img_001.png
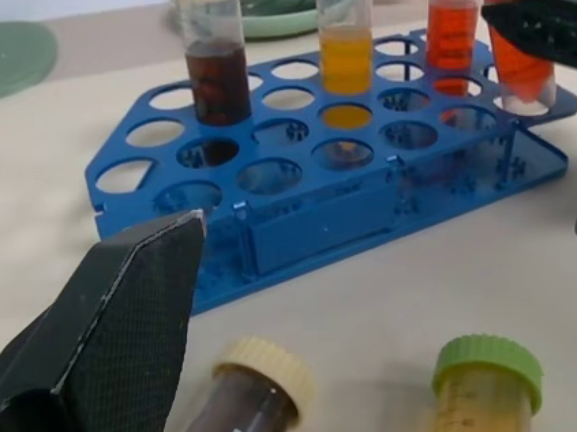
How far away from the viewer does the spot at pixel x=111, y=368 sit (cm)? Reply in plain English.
About 6.9 centimeters.
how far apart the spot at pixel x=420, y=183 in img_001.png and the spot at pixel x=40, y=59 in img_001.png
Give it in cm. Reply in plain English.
Somewhere around 37.1 centimeters.
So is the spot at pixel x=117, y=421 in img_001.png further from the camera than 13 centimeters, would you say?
no
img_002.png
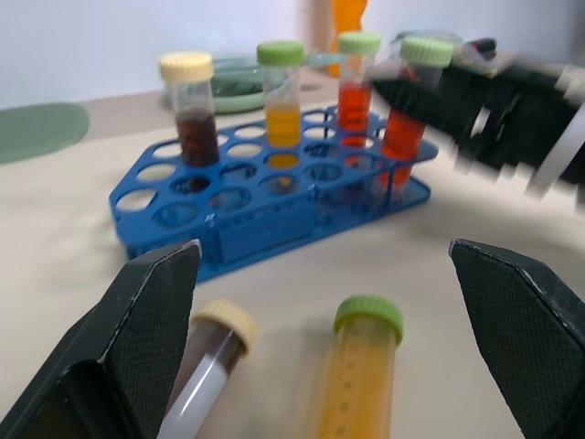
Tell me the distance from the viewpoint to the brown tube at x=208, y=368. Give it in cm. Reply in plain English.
Close to 14.8 centimeters.
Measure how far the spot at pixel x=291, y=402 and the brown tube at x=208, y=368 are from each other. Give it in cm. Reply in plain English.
I get 4.7 centimeters.
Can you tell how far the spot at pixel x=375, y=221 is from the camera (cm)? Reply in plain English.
Approximately 28.6 centimeters.
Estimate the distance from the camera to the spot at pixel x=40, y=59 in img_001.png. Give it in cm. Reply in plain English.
48.3 centimeters.
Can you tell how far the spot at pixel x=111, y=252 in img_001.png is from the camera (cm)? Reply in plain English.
Close to 7.8 centimeters.
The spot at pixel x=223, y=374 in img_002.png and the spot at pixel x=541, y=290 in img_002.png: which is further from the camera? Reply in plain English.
I think the spot at pixel x=223, y=374 in img_002.png.
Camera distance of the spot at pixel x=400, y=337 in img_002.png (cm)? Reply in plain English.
About 16.6 centimeters.
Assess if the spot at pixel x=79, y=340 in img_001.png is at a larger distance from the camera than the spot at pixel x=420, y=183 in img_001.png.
no
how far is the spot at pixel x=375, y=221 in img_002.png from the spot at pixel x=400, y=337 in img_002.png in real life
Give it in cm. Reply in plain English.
Approximately 13.3 centimeters.
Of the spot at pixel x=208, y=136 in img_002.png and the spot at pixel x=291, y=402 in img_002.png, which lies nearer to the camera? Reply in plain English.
The spot at pixel x=291, y=402 in img_002.png sits closer.
